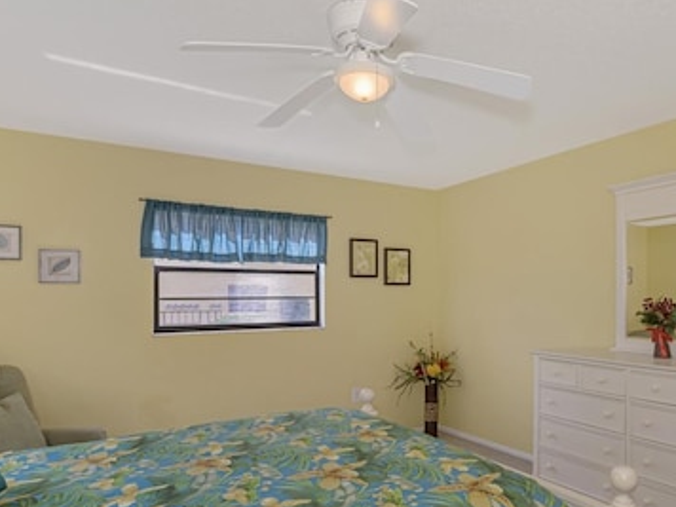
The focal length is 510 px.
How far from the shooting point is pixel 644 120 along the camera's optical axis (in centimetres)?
306

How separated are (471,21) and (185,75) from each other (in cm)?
146

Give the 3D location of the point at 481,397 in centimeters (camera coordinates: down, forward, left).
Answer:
(133, 445, -133)

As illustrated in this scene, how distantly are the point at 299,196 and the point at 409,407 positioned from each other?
7.31 feet

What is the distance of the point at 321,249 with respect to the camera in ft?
15.0

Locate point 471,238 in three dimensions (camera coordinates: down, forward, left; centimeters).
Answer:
(-13, 471, -128)

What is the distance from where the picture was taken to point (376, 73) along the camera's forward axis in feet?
6.30

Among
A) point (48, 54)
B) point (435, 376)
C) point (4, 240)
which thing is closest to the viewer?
point (48, 54)

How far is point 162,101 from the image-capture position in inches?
124

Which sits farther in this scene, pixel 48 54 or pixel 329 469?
pixel 48 54

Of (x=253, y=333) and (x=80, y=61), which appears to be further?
(x=253, y=333)

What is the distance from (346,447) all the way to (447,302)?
309 centimetres

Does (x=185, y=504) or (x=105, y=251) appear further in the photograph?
(x=105, y=251)

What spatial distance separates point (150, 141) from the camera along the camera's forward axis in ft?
12.9

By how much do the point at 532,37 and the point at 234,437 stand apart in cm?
218

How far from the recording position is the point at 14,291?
3.69m

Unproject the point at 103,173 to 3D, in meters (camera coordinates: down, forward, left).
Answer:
(-0.53, 3.98, 1.59)

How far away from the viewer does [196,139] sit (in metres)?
3.84

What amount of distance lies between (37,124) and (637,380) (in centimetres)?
399

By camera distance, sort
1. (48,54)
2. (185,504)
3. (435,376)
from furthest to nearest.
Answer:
(435,376), (48,54), (185,504)

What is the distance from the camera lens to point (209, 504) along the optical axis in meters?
1.60

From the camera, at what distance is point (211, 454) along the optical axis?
6.93 feet

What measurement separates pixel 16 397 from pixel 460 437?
3418mm
